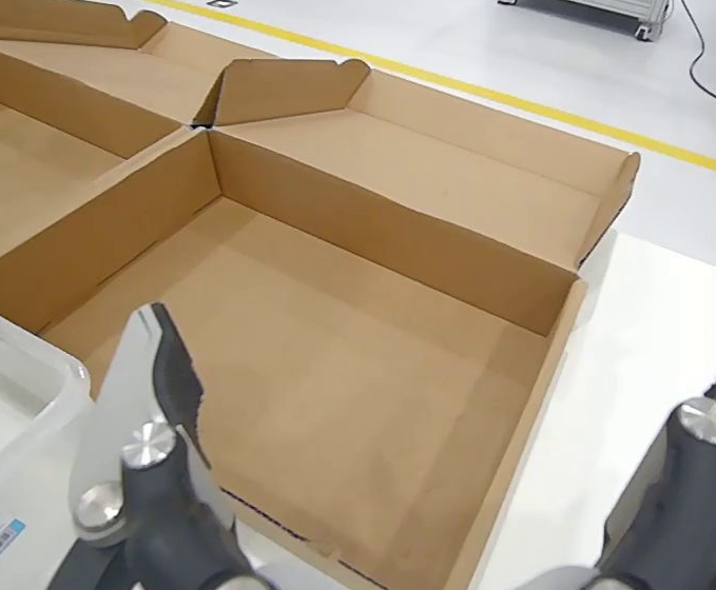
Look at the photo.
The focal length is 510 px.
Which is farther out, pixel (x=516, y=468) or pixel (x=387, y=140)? pixel (x=387, y=140)
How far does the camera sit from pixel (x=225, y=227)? ~460 mm
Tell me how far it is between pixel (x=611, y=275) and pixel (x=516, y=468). ~262 mm
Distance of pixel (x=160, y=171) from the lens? ~419 mm
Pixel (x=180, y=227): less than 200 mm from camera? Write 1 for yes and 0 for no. 0
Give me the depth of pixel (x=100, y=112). ~499 mm
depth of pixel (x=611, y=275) ~430 mm
